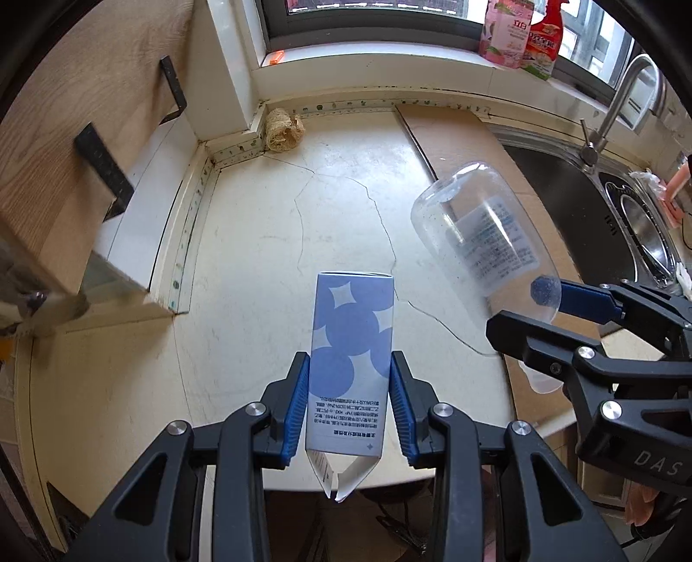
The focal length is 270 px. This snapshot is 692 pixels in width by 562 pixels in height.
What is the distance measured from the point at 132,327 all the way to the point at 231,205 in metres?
0.209

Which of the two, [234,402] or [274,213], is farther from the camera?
[274,213]

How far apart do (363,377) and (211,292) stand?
0.235m

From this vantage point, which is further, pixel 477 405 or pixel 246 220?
pixel 246 220

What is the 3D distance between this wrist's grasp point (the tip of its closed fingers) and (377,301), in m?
0.040

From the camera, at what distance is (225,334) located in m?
0.255

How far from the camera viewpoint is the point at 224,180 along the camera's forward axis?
34.4 centimetres

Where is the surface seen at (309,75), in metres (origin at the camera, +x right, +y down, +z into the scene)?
(-0.062, -0.384, 0.355)

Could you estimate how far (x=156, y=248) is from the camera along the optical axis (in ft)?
0.797

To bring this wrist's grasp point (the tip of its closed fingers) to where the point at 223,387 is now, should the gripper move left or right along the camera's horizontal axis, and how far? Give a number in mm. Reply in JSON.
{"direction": "left", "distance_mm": 119}

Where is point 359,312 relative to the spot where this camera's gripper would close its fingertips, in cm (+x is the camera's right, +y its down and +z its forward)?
(0.6, -2.7, -2.1)

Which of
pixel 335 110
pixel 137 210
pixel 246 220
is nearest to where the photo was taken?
pixel 137 210

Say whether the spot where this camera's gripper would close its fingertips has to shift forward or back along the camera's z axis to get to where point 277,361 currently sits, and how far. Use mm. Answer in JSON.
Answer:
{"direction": "forward", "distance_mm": 113}

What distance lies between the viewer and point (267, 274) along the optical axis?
0.915ft

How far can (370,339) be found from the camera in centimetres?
10.7

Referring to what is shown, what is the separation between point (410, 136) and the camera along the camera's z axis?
0.365 meters

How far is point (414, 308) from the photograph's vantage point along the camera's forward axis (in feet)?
0.845

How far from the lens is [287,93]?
1.248 feet

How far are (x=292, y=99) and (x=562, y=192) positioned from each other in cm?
62.7

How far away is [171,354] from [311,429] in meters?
0.233

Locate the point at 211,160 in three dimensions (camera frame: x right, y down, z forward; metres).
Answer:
(-0.208, -0.208, 0.345)

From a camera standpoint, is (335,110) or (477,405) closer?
(477,405)

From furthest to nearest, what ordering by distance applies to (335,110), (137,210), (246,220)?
(335,110)
(246,220)
(137,210)

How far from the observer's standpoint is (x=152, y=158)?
0.216 metres

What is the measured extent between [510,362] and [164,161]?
0.445 metres

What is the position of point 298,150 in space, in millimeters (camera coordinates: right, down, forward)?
(-69, -214, 359)

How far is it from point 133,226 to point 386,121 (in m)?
0.403
